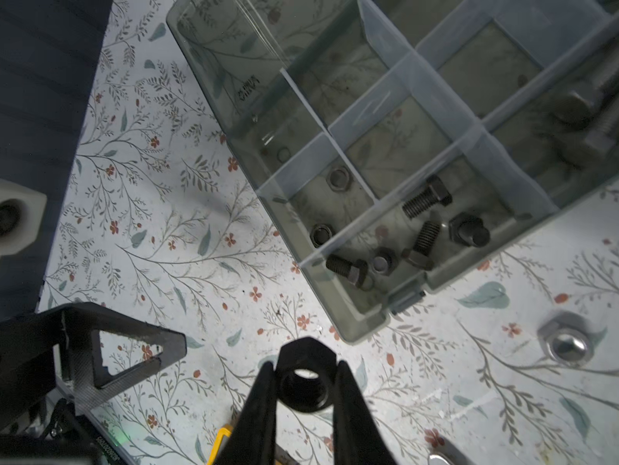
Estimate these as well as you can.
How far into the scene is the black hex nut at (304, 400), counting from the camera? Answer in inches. 3.7 inches
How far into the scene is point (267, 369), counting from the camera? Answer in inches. 3.5 inches
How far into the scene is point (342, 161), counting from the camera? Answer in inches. 9.4 inches
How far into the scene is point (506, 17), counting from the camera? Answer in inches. 7.3 inches
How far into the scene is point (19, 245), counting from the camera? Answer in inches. 5.3 inches
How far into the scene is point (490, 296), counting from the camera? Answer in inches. 8.0 inches
